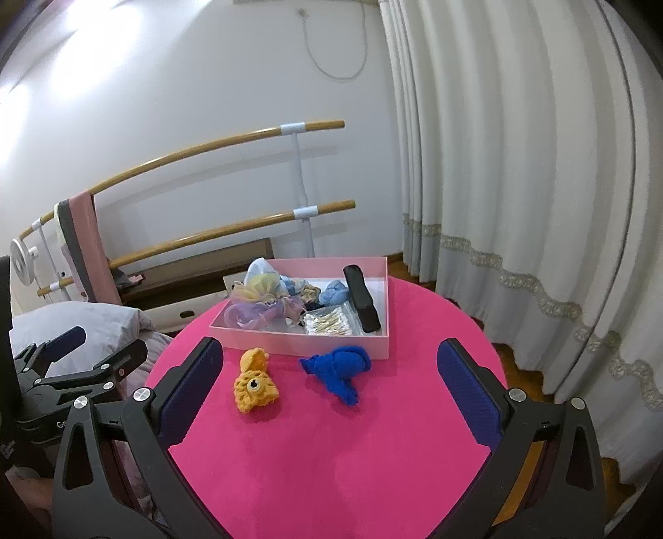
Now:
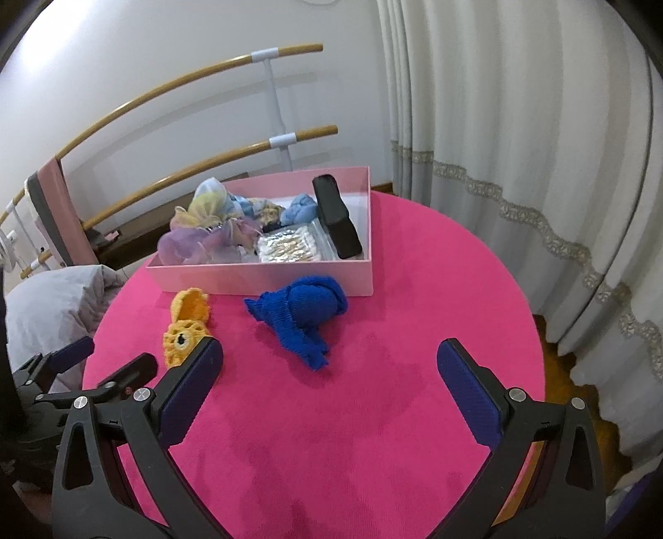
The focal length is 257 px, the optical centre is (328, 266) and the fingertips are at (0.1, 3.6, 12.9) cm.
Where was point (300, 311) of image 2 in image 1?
[342, 369]
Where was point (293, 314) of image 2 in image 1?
[337, 370]
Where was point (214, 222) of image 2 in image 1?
[271, 299]
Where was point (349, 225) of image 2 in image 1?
[372, 309]
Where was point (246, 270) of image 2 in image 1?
[298, 338]
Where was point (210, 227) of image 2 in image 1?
[268, 303]
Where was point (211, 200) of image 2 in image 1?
[268, 281]
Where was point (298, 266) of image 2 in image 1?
[337, 338]
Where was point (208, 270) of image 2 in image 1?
[265, 335]
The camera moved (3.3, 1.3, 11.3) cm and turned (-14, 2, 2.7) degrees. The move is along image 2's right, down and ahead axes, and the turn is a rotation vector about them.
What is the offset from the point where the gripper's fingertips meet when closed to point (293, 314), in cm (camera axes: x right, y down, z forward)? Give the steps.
Same point in image 1: (337, 370)
Lens distortion: small
Without the rotation = (337, 370) rotated by (14, -2, -2.7) degrees = (331, 302)
Shift in x = 331 - 293 = 38 px
Pixels from centre = 331 - 328 = 3 px
Depth = (focal length * move right - pixels from centre * move ahead) / shift = (257 * 3.3 - 3 * 11.3) / 38 = (848.1 - 33.9) / 38 = 814.2 / 38 = 21.4 cm
Right of the camera = (x - centre x) * depth / focal length = (293 - 328) * 21.4 / 257 = -2.9 cm
Down from the camera = (y - centre y) * depth / focal length = (314 - 266) * 21.4 / 257 = 4.0 cm
Offset = (right, down, depth) - fingertips = (-2.9, 4.0, 21.4) - (0.1, 3.6, 12.9) = (-3.0, 0.4, 8.5) cm
Between the fingers? no
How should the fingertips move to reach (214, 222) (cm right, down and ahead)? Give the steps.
Same point in image 1: (271, 299)
Lens distortion: too large to triangulate
Depth by eye ~ 28.9 cm
Right of the camera ~ -13.9 cm
Down from the camera ~ -5.4 cm
Offset = (right, down, depth) - fingertips = (-13.9, -5.4, 28.9) - (0.1, 3.6, 12.9) = (-14.0, -9.0, 16.0) cm
Between the fingers? no
